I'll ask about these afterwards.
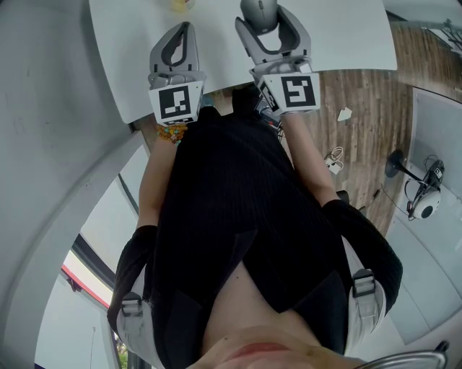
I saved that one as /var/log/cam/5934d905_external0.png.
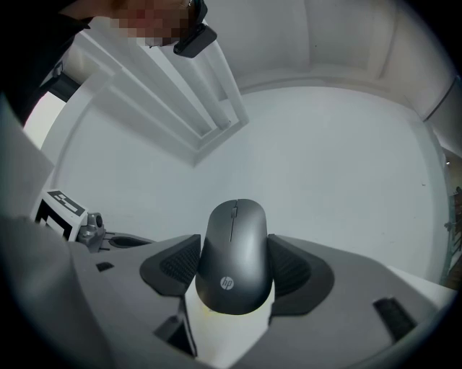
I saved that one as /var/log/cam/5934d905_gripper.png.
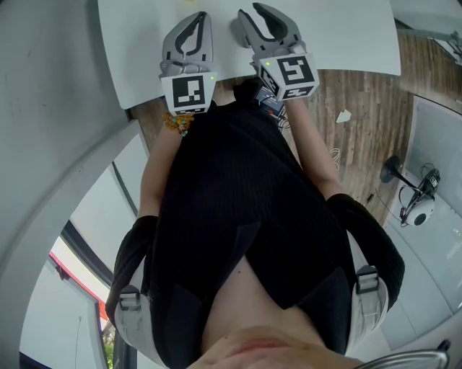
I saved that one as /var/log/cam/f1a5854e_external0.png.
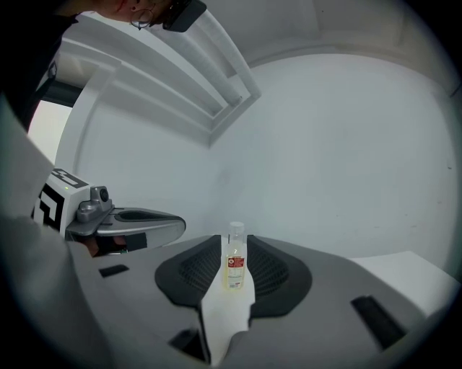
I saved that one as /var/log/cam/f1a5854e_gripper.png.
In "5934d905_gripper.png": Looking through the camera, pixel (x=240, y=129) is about 97.2 centimetres away.
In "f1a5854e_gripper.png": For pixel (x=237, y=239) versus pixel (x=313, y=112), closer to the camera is pixel (x=237, y=239).
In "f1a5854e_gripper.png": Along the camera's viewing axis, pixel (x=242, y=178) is 82.3 centimetres out.
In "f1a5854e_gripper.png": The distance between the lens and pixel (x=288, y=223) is 61.3 centimetres.
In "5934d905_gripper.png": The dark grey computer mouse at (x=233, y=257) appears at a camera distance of 7.1 centimetres.
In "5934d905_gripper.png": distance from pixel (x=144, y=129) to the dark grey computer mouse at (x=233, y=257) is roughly 95.8 centimetres
